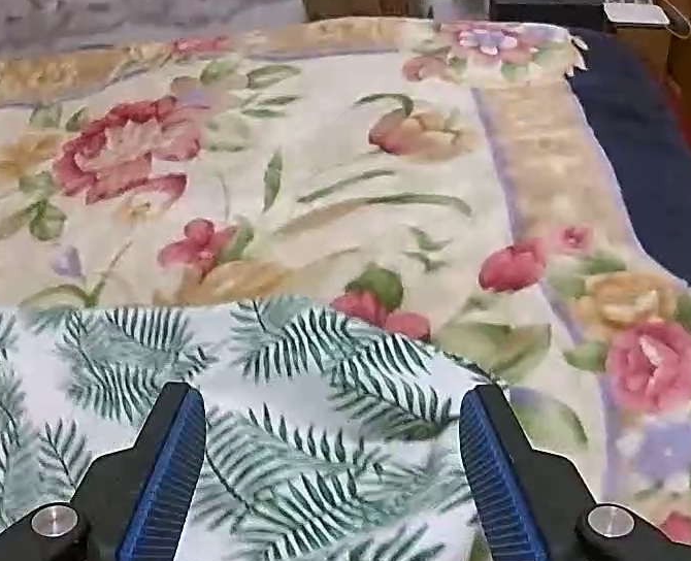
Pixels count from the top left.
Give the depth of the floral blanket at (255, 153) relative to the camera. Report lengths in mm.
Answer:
Approximately 912 mm
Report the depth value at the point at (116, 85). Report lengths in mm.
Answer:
Approximately 1099 mm
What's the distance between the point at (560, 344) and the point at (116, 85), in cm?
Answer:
Approximately 90.6 cm
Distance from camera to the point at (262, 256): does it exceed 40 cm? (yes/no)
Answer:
Yes
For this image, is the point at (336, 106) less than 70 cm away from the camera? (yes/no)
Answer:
No
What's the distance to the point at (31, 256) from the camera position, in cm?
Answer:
Approximately 78.9 cm
